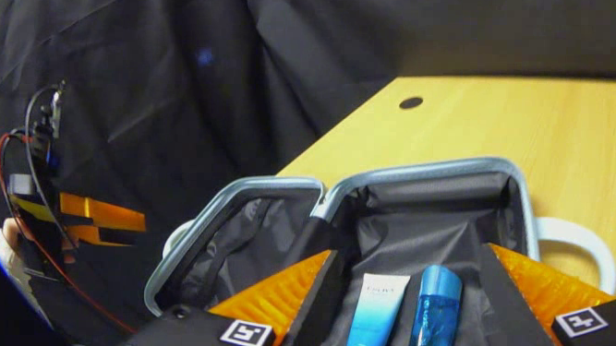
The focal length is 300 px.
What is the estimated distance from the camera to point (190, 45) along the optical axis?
33.28 inches

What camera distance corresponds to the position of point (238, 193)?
45.1 centimetres

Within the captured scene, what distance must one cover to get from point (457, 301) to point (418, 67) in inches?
25.37

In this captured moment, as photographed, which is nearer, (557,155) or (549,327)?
(549,327)

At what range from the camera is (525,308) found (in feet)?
0.244

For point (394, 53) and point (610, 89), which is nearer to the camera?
point (610, 89)

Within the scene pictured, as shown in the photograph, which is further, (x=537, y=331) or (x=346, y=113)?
(x=346, y=113)

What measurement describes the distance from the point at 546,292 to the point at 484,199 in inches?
9.09

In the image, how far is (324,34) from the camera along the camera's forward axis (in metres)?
0.804

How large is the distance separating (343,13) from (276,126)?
55.3cm

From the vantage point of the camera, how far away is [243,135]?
1.032 meters

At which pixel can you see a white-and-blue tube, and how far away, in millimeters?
[373, 318], 256 millimeters

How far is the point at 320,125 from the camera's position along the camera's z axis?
3.813 ft

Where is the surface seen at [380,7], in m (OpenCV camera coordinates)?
(0.153, -0.452, 0.604)

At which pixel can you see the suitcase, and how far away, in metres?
(431, 167), 0.317 metres

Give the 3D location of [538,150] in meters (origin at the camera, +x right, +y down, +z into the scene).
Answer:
(0.326, -0.026, 0.333)

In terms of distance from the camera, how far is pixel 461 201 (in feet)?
1.000

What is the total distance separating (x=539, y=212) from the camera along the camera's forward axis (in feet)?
0.889

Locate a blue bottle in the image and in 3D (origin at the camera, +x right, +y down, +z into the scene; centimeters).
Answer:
[434,325], at (9.4, 15.7, 21.4)

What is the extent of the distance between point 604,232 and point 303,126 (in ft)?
3.436
